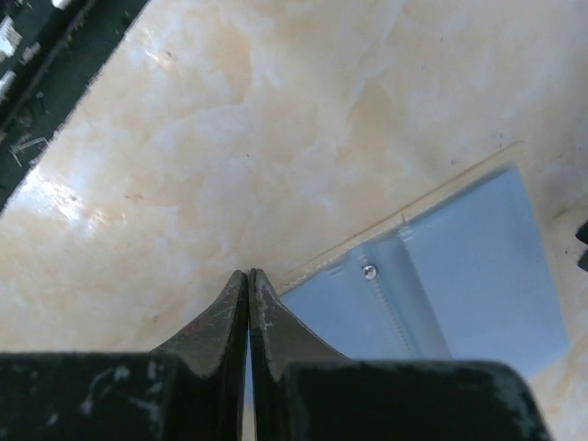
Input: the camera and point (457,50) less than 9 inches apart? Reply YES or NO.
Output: YES
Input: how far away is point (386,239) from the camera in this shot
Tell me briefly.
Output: Seen from the camera, point (386,239) lies at a depth of 6.4 inches.
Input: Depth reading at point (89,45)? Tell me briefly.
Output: Seen from the camera, point (89,45) lies at a depth of 4.7 inches.
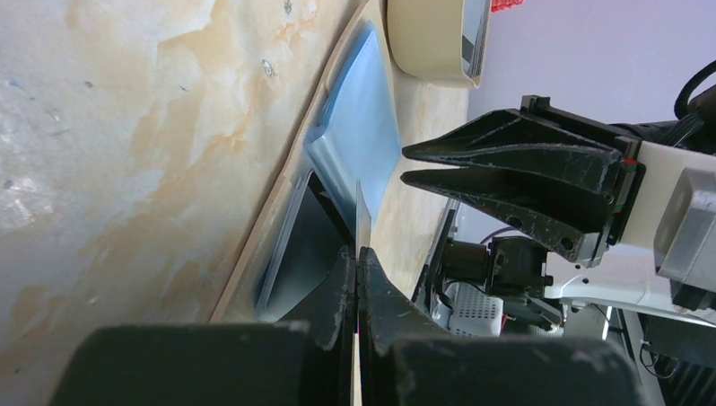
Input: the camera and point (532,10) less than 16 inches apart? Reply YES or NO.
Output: NO
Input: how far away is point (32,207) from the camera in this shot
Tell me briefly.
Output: Seen from the camera, point (32,207) lies at a depth of 2.6 inches.
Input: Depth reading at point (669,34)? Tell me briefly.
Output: Seen from the camera, point (669,34) lies at a depth of 24.3 inches.
